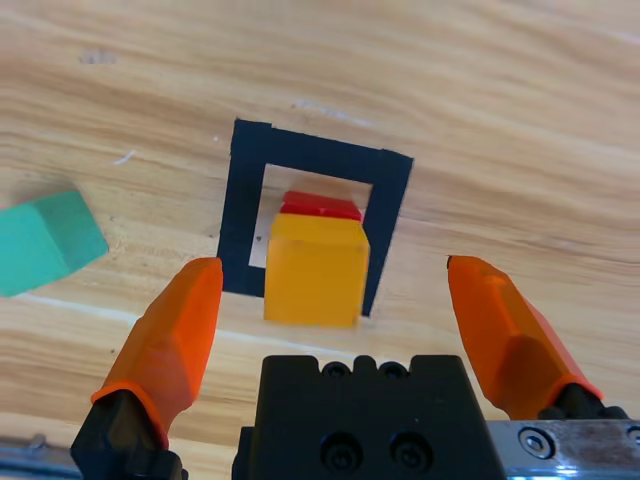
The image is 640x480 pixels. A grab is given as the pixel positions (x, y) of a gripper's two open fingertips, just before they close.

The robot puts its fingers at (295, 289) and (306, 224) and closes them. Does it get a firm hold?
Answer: No

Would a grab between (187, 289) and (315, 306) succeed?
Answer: No

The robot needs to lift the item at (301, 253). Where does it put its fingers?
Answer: [[247, 253], [380, 265]]

